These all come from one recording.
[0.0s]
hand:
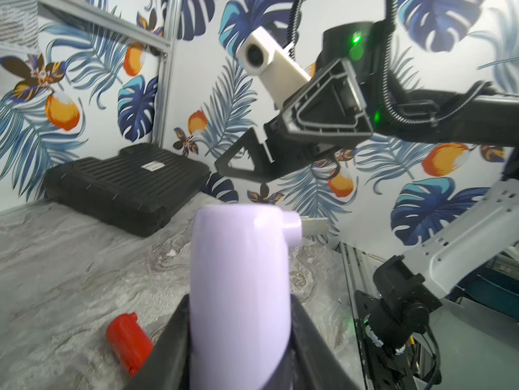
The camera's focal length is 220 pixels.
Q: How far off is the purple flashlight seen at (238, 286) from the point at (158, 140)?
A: Best guess: 81.7 cm.
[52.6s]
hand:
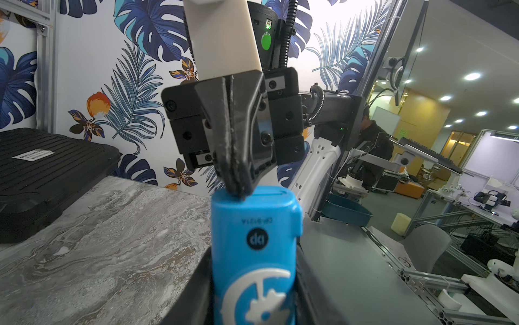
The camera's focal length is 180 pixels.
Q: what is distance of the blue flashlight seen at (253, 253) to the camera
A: Somewhere near 6.5 cm.
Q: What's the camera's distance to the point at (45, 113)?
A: Somewhere near 57.1 cm.
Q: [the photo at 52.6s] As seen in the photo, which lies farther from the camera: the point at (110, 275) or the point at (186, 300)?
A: the point at (110, 275)
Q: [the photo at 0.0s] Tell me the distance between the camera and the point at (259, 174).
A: 25.0 cm or so.
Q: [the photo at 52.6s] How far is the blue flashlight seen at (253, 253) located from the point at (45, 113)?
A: approx 84.7 cm
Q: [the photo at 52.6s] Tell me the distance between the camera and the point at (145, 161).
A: Around 66.5 cm.
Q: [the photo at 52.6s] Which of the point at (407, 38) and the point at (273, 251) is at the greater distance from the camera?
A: The point at (407, 38) is the farther one.
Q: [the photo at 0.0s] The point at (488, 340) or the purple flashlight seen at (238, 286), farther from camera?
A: The point at (488, 340) sits farther back.
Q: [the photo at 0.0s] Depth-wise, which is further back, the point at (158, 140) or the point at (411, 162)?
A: The point at (158, 140) is more distant.
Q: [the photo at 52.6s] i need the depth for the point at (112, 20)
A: Its depth is about 54.9 cm.
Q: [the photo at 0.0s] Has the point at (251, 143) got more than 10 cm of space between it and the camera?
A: Yes
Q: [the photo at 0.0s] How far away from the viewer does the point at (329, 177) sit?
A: Roughly 68.3 cm.
